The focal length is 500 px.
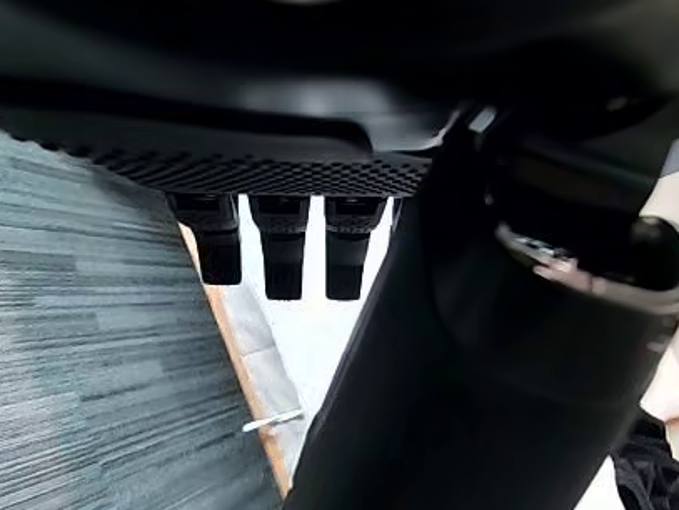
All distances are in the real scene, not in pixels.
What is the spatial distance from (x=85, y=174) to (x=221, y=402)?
1.726ft

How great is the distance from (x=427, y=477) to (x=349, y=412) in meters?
0.01

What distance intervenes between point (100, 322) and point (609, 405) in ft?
2.99

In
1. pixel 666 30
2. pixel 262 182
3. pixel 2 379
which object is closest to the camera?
pixel 666 30

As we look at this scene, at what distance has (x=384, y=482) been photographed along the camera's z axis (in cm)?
6.0

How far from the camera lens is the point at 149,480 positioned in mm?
773

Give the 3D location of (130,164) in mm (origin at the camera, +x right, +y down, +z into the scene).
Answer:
(-31, -13, 76)

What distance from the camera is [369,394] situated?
0.203 feet

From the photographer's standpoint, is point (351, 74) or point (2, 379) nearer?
point (351, 74)

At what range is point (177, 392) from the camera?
0.91 metres

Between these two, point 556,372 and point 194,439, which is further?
point 194,439

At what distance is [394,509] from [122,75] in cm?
5.8

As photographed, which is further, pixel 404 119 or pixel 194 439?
pixel 194 439

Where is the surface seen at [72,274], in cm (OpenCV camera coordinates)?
(-45.6, 3.3, 84.9)

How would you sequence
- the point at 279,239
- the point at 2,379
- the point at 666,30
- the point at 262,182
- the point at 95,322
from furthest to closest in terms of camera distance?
the point at 95,322 > the point at 2,379 > the point at 279,239 > the point at 262,182 > the point at 666,30

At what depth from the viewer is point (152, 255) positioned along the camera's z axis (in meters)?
1.04

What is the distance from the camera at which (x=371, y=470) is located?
61 mm

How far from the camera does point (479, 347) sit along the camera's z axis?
54 mm

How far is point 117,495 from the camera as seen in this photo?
0.71 m

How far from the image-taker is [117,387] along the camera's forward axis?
2.659ft

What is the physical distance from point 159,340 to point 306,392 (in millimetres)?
520

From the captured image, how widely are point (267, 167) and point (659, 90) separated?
0.157 feet

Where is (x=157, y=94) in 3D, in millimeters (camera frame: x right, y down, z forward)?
(-19, -17, 54)
